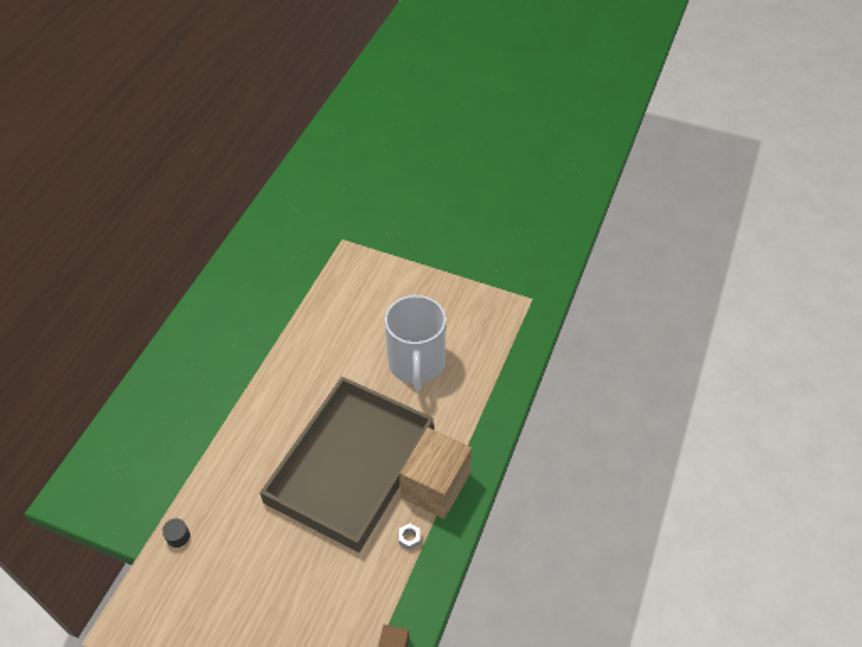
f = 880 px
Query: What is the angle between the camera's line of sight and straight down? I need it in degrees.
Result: 37
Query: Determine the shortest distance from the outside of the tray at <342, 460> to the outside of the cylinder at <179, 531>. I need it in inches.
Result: 3.7
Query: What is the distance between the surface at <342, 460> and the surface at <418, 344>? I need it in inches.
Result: 7.1
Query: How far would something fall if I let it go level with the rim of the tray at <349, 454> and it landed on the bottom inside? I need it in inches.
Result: 1.0
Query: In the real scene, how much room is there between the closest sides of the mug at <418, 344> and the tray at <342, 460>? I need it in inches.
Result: 1.0
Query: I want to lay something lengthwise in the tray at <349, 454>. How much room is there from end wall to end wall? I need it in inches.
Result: 7.3
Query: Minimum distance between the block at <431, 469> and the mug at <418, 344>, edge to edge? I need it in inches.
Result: 2.9
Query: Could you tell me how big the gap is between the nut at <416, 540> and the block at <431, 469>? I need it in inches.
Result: 1.2
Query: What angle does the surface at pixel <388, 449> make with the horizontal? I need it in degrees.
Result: 0
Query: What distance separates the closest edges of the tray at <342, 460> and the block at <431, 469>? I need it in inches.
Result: 0.4
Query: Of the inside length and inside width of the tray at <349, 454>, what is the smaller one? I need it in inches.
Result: 5.1
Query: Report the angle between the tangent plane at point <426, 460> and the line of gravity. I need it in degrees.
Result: 90
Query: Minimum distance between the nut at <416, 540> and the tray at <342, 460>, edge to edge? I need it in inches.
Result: 1.2
